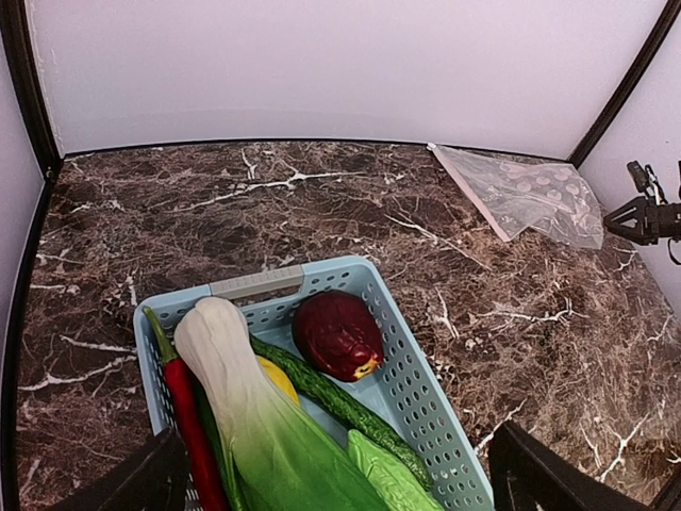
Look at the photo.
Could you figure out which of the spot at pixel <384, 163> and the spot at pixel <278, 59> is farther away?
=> That would be the spot at pixel <384, 163>.
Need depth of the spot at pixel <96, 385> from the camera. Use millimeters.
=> Depth: 276 millimetres.
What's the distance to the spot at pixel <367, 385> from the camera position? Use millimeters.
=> About 340 millimetres.
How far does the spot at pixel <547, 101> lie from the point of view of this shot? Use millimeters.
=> Depth: 658 millimetres.
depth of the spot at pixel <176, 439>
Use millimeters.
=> Somewhere near 88 millimetres.
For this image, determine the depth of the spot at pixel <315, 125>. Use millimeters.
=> The spot at pixel <315, 125> sits about 576 millimetres away.
